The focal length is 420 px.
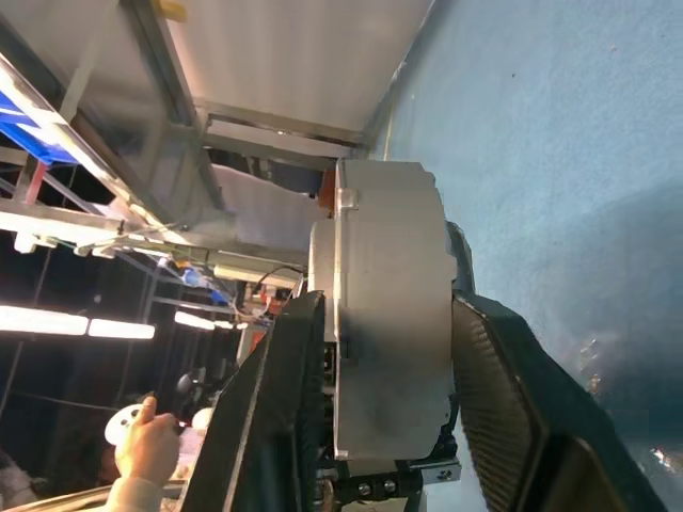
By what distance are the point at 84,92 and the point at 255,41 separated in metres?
0.336

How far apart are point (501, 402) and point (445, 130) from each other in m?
0.394

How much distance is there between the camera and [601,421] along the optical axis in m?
0.060

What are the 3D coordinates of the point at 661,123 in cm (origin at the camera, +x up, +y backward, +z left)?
(5.2, -16.0, -12.5)

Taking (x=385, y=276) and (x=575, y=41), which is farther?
(x=575, y=41)

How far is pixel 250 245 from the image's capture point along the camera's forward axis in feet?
3.400

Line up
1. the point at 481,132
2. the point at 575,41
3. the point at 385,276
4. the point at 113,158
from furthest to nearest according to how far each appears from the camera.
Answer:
the point at 113,158 > the point at 481,132 > the point at 575,41 > the point at 385,276

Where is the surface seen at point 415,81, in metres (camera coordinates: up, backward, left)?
(0.254, -0.604, -0.113)

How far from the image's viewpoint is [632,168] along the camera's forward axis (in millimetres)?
169

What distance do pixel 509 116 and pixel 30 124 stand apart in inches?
21.83

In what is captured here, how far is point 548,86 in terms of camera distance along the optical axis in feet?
0.803

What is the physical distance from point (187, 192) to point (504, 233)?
0.885m

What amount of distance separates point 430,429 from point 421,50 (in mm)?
618

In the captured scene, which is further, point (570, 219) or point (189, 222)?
point (189, 222)

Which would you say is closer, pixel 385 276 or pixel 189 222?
pixel 385 276

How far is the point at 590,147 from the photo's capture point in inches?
7.77

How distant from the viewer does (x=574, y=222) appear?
19.9 centimetres

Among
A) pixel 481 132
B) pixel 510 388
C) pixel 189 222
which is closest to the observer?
pixel 510 388

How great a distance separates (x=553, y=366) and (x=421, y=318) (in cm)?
2.8

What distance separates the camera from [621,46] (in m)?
0.189

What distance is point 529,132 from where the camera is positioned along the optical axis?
10.07 inches

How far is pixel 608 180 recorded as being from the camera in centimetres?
18.1

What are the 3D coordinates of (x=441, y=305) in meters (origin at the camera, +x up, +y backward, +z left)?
(-0.010, -0.090, -0.022)
